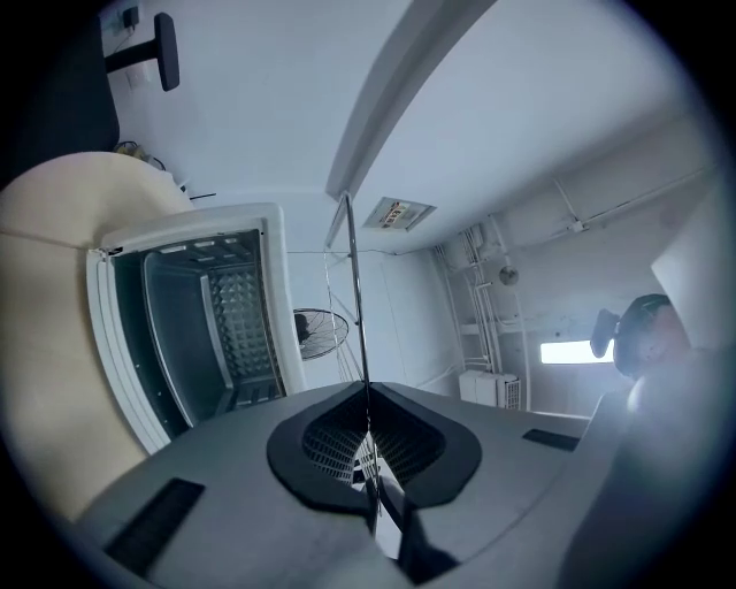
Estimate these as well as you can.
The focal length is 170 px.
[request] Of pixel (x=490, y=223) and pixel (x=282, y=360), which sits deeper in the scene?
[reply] pixel (x=490, y=223)
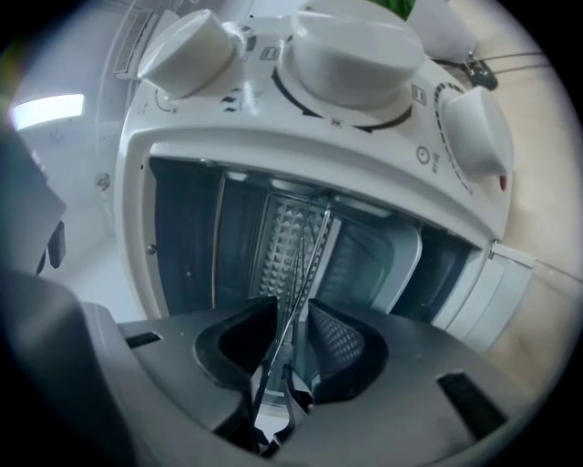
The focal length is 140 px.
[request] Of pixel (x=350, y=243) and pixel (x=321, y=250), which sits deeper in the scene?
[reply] pixel (x=321, y=250)
